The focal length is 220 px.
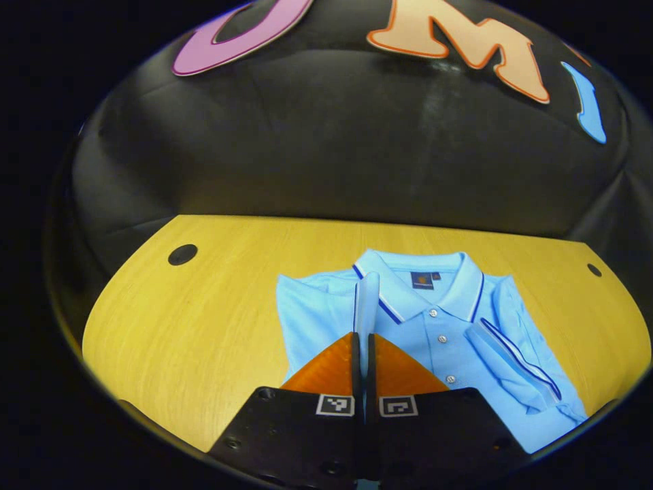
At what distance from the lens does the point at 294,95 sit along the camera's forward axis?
22.3 centimetres

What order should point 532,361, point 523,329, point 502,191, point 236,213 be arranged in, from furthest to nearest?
point 236,213 > point 502,191 > point 523,329 > point 532,361

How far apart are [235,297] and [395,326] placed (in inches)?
6.74

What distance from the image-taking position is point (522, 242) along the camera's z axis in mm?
290

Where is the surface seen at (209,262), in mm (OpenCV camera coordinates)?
(-161, 25, 267)

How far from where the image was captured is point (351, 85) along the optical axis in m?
0.21

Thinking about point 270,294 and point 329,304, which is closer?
point 329,304

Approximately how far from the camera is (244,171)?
0.31 m

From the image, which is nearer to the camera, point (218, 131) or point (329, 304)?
point (329, 304)

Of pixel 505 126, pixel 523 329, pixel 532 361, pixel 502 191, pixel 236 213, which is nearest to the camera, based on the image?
pixel 532 361

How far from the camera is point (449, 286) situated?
22.1cm

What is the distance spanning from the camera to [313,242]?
0.31 meters

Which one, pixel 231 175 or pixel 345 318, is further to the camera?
pixel 231 175

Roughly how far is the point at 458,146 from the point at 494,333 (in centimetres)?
28.0

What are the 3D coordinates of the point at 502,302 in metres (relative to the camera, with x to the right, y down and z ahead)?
(0.186, 0.072, 0.170)

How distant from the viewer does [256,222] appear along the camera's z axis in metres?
0.35

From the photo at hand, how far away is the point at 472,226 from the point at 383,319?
27.8 centimetres

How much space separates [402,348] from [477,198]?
29.8 cm

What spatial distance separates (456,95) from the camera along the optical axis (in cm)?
18.6

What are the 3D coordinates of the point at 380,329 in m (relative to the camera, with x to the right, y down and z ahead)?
(0.048, 0.090, 0.186)

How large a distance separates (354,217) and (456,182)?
0.18 metres

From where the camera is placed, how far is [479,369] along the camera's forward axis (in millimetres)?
122

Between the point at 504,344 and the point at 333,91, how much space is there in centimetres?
36.6
